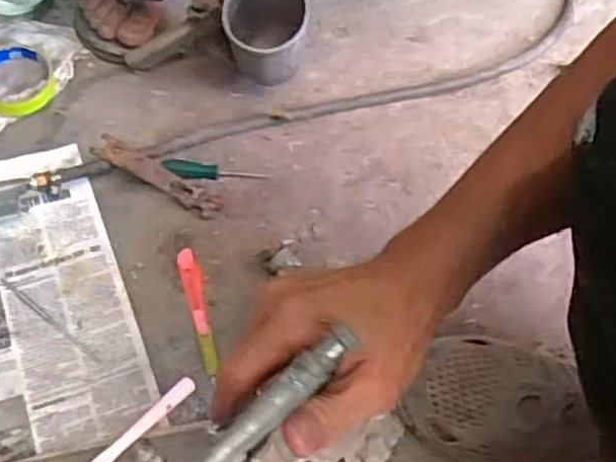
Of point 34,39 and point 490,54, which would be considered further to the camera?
point 490,54

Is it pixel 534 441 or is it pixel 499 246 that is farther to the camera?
pixel 534 441

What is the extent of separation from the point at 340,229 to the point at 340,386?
38.1 cm

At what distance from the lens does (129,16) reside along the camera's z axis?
2.637 feet

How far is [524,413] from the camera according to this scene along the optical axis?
54.8 centimetres

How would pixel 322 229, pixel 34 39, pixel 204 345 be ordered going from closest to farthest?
pixel 204 345 < pixel 322 229 < pixel 34 39

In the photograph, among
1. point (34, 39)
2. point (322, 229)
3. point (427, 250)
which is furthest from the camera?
point (34, 39)

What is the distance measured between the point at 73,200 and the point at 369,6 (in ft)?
1.572

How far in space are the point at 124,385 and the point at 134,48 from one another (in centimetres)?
42.0

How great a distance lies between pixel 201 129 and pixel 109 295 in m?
0.233

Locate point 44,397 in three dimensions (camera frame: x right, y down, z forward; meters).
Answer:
(-0.227, 0.143, 0.550)

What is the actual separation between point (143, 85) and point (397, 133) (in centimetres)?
29.9

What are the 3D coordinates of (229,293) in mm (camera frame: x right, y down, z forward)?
(-74, 59, 628)

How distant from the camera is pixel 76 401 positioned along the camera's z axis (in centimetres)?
55.1

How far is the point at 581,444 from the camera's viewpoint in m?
0.521

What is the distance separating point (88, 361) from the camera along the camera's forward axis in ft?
1.884

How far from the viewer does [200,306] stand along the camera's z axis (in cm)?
61.1

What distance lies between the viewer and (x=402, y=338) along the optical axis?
13.05 inches

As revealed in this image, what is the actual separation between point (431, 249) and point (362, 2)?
63.8 cm

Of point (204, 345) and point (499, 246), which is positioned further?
point (204, 345)

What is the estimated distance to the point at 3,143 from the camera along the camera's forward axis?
709mm

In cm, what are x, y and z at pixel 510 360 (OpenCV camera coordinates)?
(17.0, 11.0, 58.3)

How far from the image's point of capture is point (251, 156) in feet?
2.410
